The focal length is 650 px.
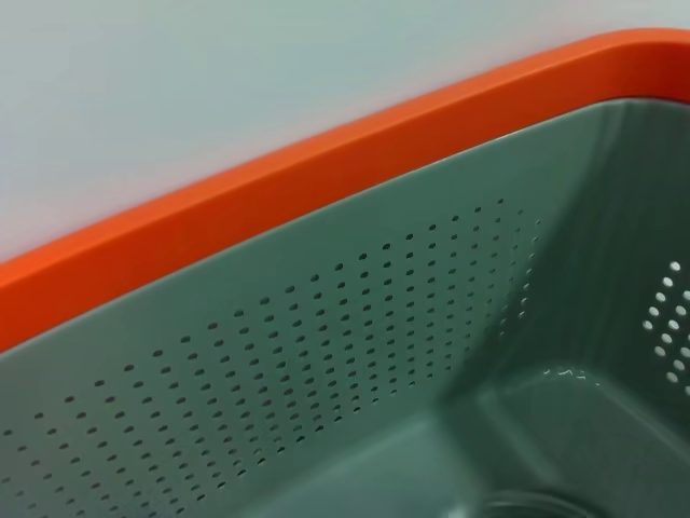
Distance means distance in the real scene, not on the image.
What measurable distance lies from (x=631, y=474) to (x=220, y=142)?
0.25 m

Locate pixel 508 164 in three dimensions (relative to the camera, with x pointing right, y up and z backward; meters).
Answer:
(0.063, 0.037, -0.243)

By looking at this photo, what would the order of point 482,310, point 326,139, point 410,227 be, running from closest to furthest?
1. point 326,139
2. point 410,227
3. point 482,310

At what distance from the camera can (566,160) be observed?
0.25 metres

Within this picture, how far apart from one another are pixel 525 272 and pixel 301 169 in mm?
137

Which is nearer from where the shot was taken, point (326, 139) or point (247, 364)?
point (326, 139)

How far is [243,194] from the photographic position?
0.20 metres

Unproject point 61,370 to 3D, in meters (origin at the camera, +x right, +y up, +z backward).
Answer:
(-0.086, -0.033, -0.207)

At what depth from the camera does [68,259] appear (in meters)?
0.18

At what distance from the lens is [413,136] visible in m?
0.21

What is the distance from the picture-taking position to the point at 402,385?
12.53 inches

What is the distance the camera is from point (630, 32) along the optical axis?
23.0 cm

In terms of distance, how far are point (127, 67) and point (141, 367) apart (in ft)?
0.34

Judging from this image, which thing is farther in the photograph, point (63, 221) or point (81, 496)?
point (81, 496)

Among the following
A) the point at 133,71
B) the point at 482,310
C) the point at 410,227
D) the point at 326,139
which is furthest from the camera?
the point at 482,310

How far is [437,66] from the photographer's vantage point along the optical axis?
0.698 feet

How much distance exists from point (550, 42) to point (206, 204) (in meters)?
0.13

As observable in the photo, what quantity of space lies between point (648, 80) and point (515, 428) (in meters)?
0.18

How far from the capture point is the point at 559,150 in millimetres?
249

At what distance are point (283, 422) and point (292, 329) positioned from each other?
6.1 centimetres

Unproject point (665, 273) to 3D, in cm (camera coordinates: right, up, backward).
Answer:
(14.0, -0.4, -28.3)

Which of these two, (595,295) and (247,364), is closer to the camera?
(247,364)

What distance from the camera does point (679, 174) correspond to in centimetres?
25.2
